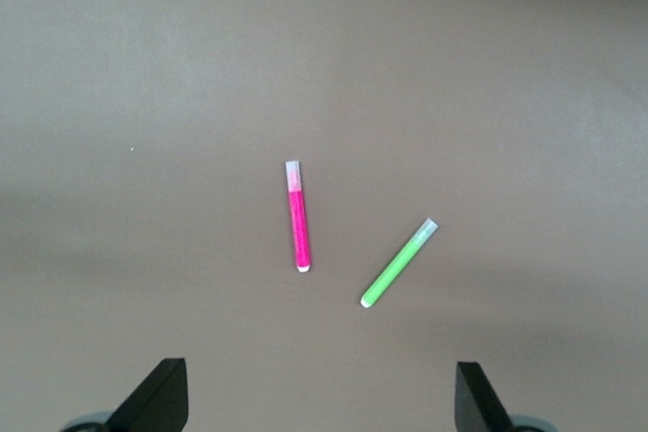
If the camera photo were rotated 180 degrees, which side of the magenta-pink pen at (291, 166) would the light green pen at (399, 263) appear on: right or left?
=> left
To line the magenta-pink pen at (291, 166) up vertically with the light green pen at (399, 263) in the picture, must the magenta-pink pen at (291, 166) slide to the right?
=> yes
